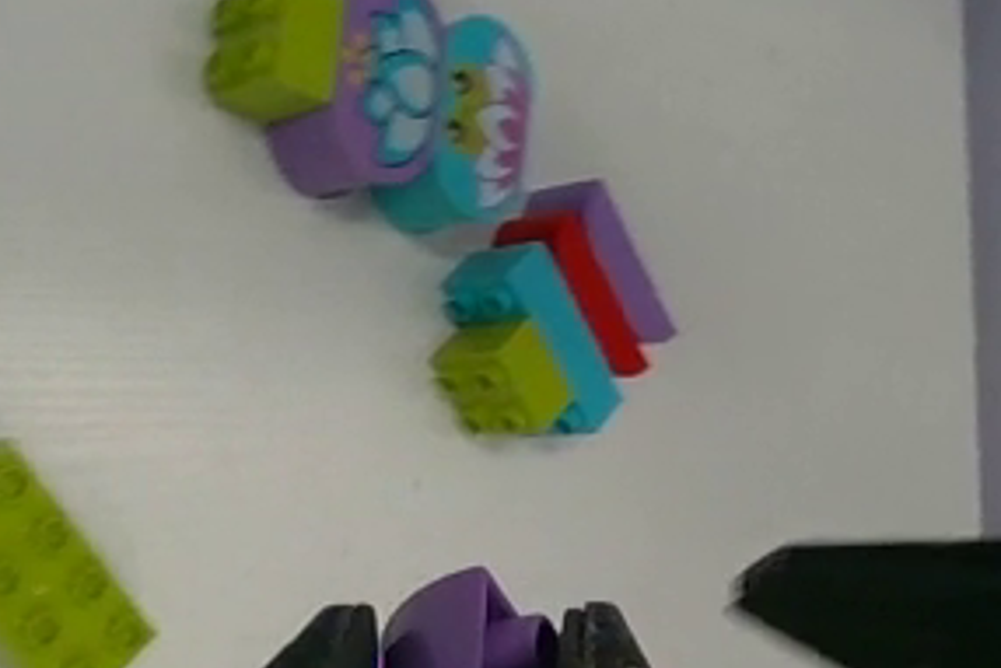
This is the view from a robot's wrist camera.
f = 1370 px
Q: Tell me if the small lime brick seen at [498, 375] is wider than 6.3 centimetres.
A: no
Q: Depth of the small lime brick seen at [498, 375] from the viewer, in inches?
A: From the lens, the small lime brick seen at [498, 375] is about 16.5 inches away.
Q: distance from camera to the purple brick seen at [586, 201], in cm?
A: The distance between the lens and the purple brick seen at [586, 201] is 44.5 centimetres.
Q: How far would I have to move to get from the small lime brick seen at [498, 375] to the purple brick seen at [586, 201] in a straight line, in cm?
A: A straight line from the small lime brick seen at [498, 375] to the purple brick seen at [586, 201] would be 7.0 centimetres long.
